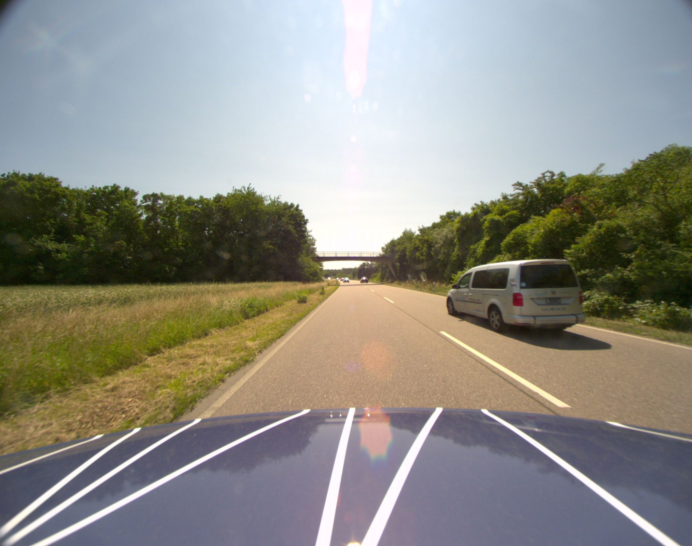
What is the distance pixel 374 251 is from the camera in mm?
53542

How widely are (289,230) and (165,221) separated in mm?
18274

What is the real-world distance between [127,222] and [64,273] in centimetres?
1105

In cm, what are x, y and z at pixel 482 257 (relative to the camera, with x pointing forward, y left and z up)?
(2157, -1161, 128)

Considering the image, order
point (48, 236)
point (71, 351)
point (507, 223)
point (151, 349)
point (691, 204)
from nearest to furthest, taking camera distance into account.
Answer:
1. point (71, 351)
2. point (151, 349)
3. point (691, 204)
4. point (507, 223)
5. point (48, 236)

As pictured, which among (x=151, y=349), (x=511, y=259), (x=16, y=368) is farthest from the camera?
(x=511, y=259)

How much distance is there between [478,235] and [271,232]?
30924mm

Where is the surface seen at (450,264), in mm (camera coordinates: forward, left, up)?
(26432, -10832, 916)

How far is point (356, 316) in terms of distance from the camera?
1070 centimetres

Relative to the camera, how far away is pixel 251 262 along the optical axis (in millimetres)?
39855

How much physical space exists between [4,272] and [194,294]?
44.3 metres

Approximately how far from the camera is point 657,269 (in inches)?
152

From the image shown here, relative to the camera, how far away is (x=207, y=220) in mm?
39764

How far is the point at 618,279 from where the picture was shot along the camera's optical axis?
3754 mm

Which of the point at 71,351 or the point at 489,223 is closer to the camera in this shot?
the point at 71,351

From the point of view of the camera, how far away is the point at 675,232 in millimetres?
8344

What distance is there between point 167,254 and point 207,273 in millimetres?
6638

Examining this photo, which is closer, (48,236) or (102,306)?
(102,306)

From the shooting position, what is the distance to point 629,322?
376 centimetres

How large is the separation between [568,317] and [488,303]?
2346 millimetres

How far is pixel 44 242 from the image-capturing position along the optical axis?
35.8 meters

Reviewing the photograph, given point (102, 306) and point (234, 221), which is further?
point (234, 221)

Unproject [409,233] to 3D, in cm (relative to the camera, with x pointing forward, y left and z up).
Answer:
(6283, -1554, 957)
